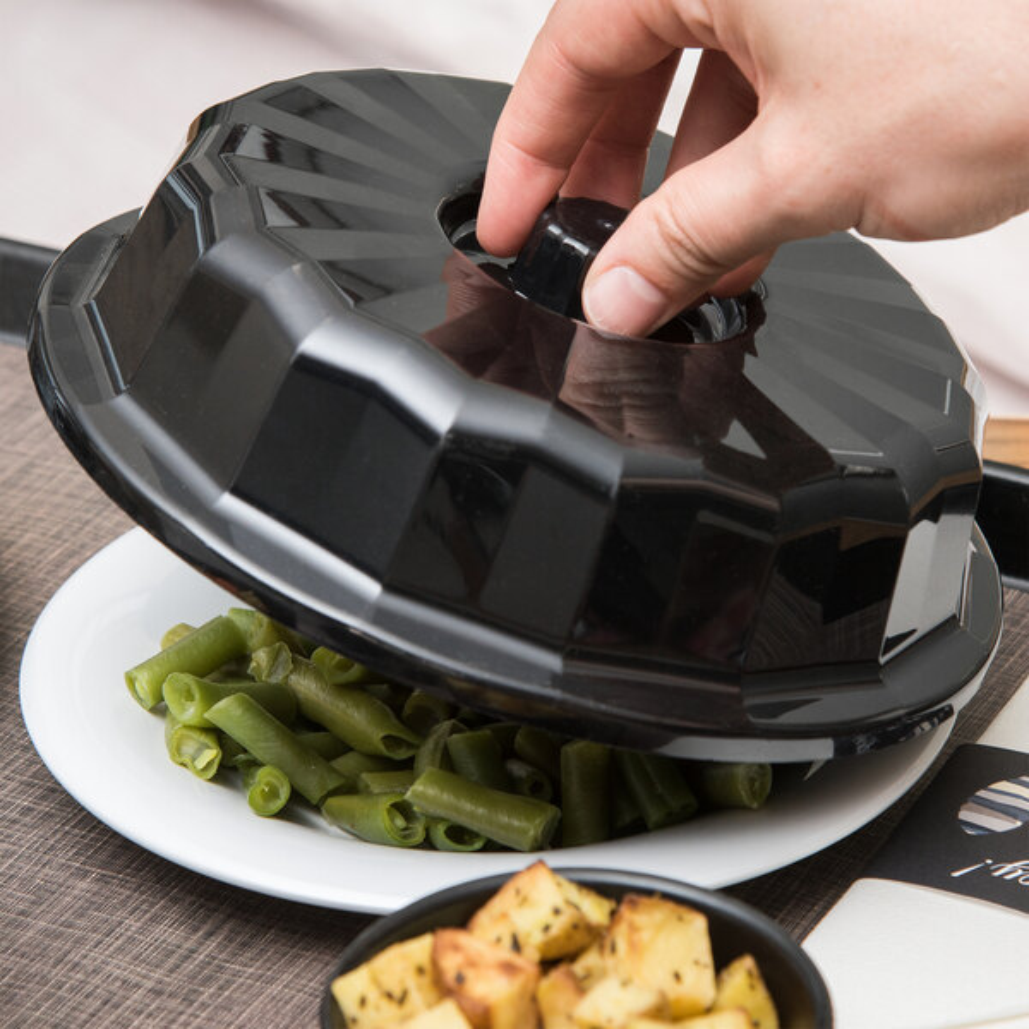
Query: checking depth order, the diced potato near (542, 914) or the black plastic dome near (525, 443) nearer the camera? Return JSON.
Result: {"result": "diced potato"}
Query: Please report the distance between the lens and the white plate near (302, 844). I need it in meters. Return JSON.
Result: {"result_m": 0.609}
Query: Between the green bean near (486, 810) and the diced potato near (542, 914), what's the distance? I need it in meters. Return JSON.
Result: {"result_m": 0.118}
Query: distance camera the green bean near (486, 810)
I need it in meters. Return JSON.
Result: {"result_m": 0.617}
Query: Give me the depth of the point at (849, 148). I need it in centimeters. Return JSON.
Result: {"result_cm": 60.2}
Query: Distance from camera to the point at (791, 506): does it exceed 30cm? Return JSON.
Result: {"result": true}
